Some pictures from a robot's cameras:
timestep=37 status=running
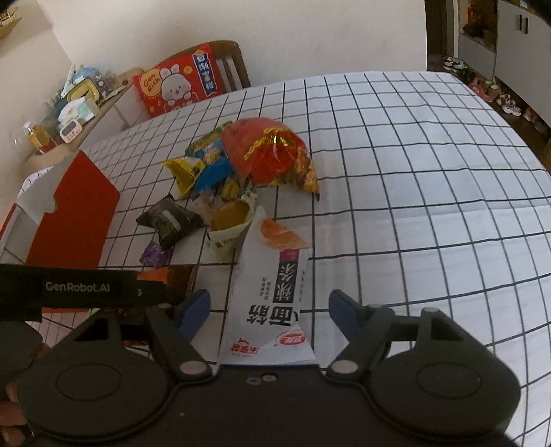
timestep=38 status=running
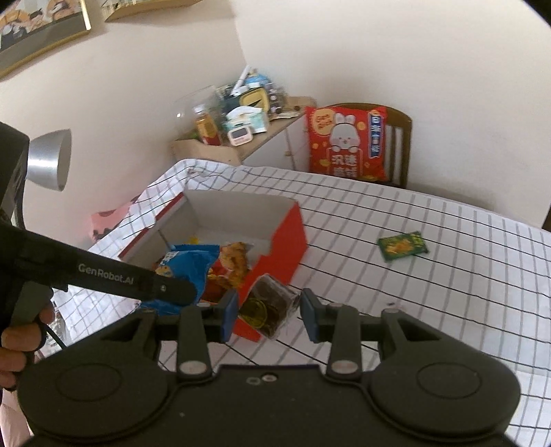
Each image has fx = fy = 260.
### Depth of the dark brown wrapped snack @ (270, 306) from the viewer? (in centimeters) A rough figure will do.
14

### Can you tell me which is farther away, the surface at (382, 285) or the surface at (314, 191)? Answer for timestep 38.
surface at (314, 191)

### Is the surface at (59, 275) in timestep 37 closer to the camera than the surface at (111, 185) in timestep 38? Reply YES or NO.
YES

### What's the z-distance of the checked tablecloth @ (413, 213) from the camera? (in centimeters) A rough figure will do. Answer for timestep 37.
21

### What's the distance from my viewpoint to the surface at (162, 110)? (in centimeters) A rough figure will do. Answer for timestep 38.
83

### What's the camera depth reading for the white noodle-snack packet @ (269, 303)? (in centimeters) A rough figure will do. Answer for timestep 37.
16

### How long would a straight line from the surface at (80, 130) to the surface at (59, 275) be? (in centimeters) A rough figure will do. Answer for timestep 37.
83

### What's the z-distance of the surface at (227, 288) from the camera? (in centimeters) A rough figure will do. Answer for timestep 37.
22

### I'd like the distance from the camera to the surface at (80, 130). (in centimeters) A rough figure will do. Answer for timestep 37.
62

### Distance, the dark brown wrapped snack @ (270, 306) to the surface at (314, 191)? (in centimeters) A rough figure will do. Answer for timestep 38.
49

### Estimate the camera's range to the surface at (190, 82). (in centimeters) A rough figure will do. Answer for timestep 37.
83

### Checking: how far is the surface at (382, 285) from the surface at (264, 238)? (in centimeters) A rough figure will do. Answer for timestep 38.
24

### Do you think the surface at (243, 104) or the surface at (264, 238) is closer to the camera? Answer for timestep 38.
surface at (264, 238)

